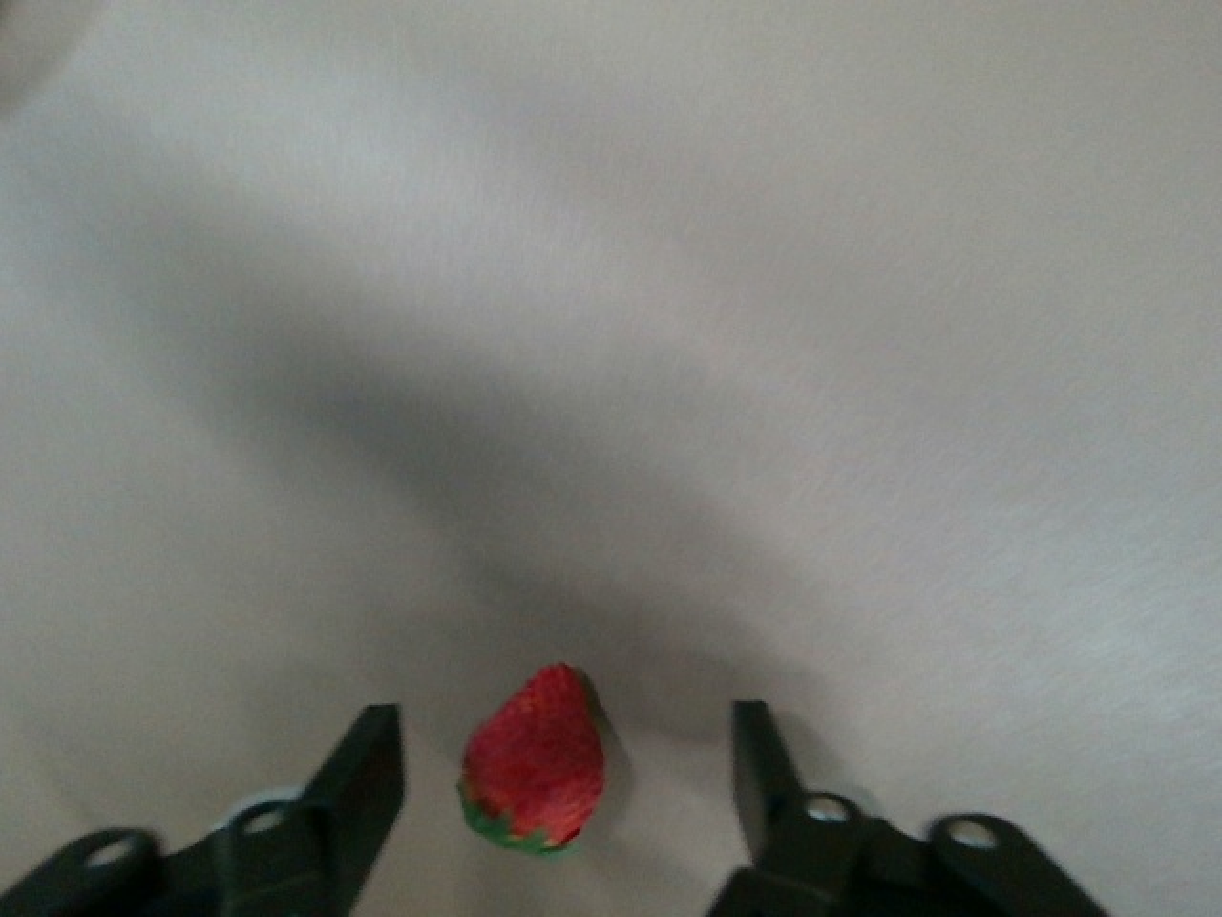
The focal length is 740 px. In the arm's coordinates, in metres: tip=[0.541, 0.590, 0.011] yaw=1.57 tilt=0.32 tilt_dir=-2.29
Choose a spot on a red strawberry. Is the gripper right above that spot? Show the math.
Red strawberry: at (531, 763)
Where the gripper would land: (567, 730)
Offset right in the picture ≈ -0.003 m
Offset up in the picture ≈ -0.003 m
Picture right, in the arm's axes = (cos(yaw), sin(yaw)) = (cos(1.57), sin(1.57)) = (0.001, 1.000)
Picture up, in the arm's axes = (-sin(yaw), cos(yaw)) = (-1.000, 0.001)
Move = offset right * picture right + offset up * picture up = -0.003 * (0.001, 1.000) + (-0.003) * (-1.000, 0.001) = (0.003, -0.003) m
Target = tip + move = (0.541, 0.590) + (0.003, -0.003) = (0.544, 0.587) m
Length of the move = sqrt(0.003^2 + (-0.003)^2) = 0.004 m
Lined up (within 0.02 m)? 0.004 < 0.02, so yes
